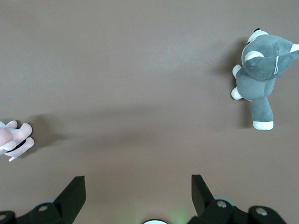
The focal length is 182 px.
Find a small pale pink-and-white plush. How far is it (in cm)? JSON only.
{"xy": [14, 140], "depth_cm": 56.5}
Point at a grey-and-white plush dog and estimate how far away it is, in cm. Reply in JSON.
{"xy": [261, 75], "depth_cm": 46.8}
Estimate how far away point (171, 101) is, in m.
0.610
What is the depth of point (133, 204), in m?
0.689
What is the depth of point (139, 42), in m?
0.578
